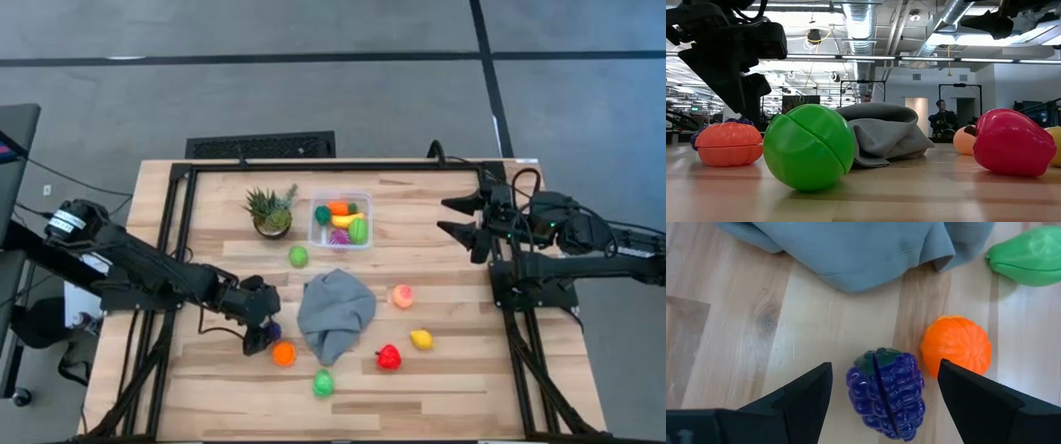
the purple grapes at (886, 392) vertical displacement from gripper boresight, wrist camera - 0.5 inches down.
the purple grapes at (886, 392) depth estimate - 4.4 inches.
